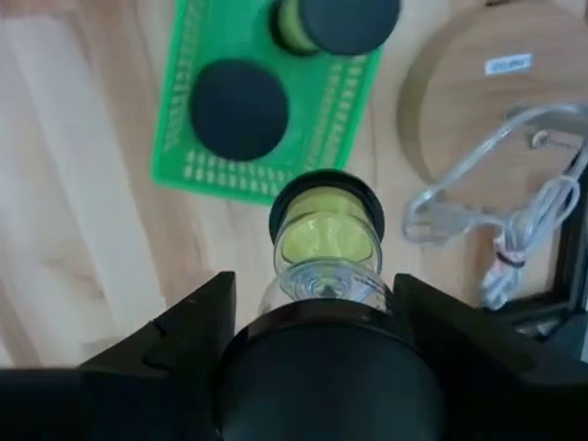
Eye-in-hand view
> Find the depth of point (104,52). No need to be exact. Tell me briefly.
Close to 248 millimeters.
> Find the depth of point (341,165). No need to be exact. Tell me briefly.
Close to 241 millimeters.
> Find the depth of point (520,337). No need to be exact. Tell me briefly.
Close to 71 millimeters.
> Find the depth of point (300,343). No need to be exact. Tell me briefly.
Close to 72 millimeters.
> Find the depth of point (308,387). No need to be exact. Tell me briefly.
Close to 71 millimeters.
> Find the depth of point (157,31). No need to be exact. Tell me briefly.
Close to 250 millimeters.
